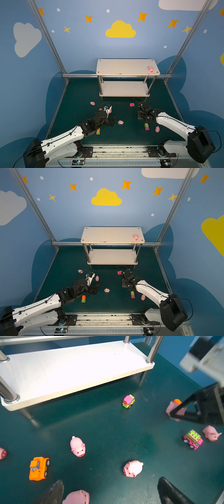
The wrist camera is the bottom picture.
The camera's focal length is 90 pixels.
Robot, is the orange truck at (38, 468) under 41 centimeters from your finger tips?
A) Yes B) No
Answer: A
